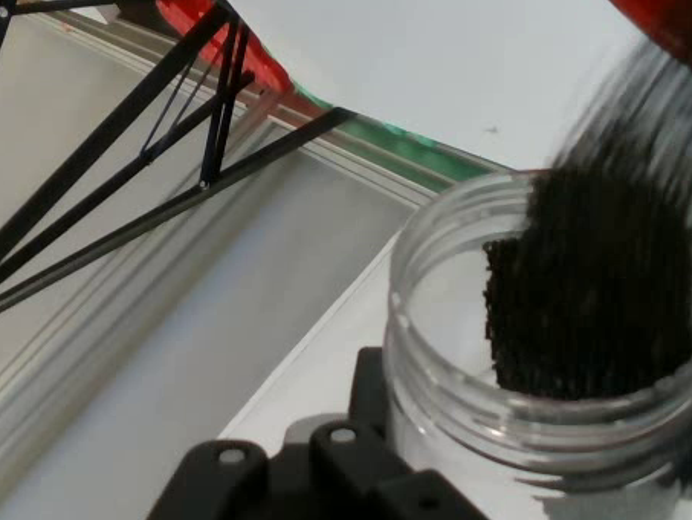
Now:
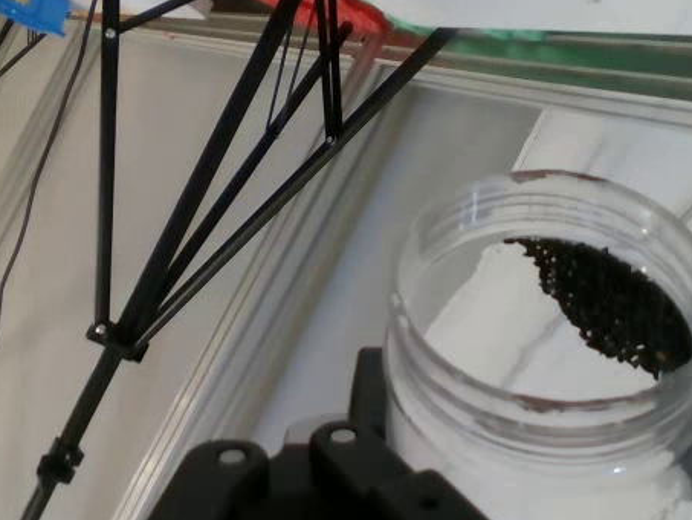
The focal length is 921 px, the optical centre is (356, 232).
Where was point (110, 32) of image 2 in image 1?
[3, 11]
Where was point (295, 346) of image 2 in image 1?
[108, 379]
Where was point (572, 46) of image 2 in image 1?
[458, 160]
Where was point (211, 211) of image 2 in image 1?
[59, 220]
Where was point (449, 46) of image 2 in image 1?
[345, 126]
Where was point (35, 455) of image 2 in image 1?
out of view
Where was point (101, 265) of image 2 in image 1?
out of view
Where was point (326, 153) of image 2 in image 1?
[194, 196]
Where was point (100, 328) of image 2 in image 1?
out of view
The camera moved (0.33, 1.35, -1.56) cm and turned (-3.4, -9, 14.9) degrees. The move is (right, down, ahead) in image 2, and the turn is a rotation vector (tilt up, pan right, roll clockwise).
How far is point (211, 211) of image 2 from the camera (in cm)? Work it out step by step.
Match in image 1: (59, 220)
Lens distortion: small
Corrected for the turn = (59, 220) rotated by (3.4, 9, -14.9) degrees = (210, 223)
Disparity in y = 223 - 211 = 12 px
Pixels from centre = 223 - 232 = -9 px
Depth = (focal length * move down - pixels from centre * move ahead) / disparity = (921 * 1.35 - (-9) * (-1.56)) / 12 = (1243.35 - 14.04) / 12 = 1229.31 / 12 = 102.4 cm
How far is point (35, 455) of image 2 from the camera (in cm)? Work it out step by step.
Match in image 1: out of view, so can't triangulate
Depth ≈ 175.3 cm
